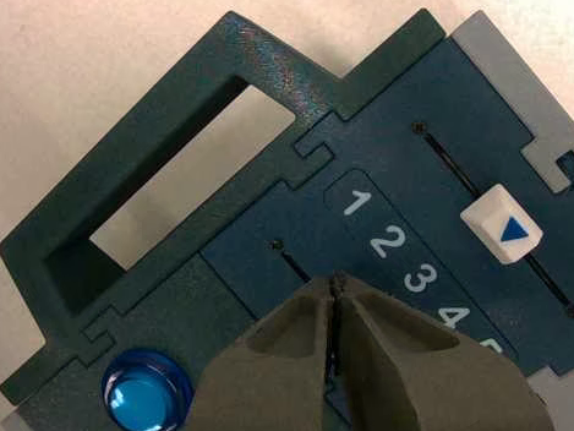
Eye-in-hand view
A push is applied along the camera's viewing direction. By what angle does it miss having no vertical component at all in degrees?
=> 73 degrees.
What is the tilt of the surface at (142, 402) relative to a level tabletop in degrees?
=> 7 degrees.
